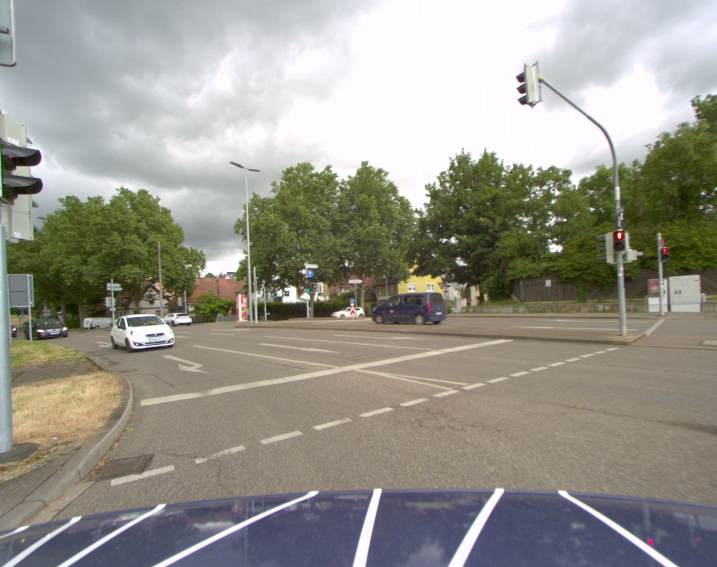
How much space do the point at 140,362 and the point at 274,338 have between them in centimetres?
603

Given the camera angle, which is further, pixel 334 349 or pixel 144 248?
pixel 144 248

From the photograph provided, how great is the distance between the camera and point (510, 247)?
83.3 ft

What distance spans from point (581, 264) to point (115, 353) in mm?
24633

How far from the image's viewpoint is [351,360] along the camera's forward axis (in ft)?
34.3

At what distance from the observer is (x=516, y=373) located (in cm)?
751

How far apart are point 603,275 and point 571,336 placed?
423 inches

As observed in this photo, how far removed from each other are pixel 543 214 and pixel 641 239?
9525mm

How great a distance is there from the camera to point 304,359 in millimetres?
11031

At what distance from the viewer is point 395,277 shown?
52.6 meters

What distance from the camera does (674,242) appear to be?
1815 centimetres

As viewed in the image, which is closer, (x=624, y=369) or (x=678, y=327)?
(x=624, y=369)

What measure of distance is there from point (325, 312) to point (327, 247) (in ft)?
60.2

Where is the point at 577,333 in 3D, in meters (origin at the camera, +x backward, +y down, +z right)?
(-13.38, 1.91, 8.54)

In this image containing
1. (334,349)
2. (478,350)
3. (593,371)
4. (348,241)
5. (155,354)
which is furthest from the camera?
(348,241)

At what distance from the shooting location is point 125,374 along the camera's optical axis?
10.5 meters

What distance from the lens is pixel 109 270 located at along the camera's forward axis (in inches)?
1925

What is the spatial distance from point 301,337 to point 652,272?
19156mm

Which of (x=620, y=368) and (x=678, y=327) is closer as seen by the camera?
(x=620, y=368)

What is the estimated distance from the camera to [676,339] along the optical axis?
10.5 meters

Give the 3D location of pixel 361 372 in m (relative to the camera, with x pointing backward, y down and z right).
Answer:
(-8.66, 2.18, 0.10)

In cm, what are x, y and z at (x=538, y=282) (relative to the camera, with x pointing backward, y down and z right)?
(-2359, -3, 1217)

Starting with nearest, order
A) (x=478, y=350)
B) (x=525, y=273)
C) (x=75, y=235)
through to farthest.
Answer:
(x=478, y=350) → (x=525, y=273) → (x=75, y=235)
